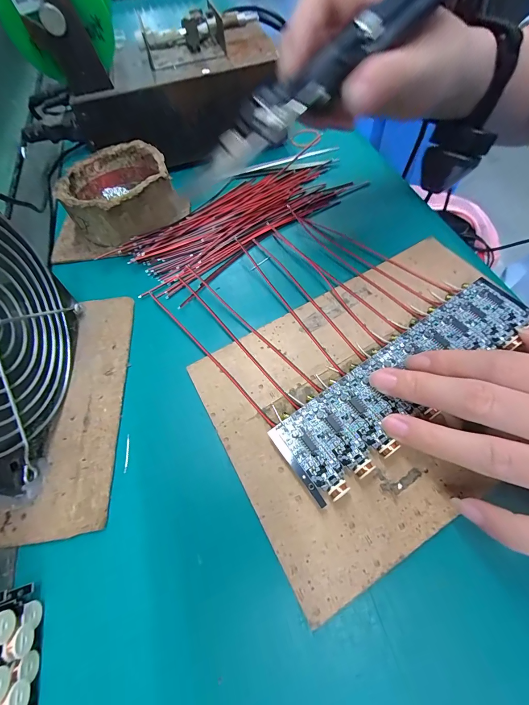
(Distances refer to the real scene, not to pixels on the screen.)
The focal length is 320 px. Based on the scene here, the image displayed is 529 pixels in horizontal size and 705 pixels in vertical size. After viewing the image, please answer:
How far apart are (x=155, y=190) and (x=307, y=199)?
0.120 metres

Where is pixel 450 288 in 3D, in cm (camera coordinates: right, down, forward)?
(12.0, -4.2, 20.0)

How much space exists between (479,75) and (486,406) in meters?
0.229

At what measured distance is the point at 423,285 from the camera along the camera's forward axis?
20.6 cm

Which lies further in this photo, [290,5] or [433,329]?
[290,5]

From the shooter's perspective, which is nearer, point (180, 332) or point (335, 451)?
point (335, 451)

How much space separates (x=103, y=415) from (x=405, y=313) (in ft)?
0.619

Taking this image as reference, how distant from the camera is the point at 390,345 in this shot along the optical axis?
17.8 centimetres

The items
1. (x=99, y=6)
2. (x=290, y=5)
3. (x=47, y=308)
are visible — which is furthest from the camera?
(x=290, y=5)

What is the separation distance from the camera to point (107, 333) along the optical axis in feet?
0.683

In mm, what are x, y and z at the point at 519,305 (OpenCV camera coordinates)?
(150, -28, 183)

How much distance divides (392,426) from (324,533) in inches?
2.26

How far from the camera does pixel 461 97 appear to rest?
215mm

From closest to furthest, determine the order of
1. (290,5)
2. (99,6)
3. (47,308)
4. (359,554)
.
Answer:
(359,554)
(47,308)
(99,6)
(290,5)

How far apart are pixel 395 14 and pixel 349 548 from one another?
24.8 cm

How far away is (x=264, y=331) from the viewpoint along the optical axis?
0.651 ft

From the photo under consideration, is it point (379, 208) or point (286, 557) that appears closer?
point (286, 557)

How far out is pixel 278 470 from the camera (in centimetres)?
15.6

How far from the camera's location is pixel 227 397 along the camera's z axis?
0.582ft

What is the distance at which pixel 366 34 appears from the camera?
15.0cm

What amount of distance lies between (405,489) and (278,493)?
0.193 feet

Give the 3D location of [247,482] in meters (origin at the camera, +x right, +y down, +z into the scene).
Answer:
(-0.008, 0.063, 0.154)

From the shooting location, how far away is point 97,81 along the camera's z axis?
241mm
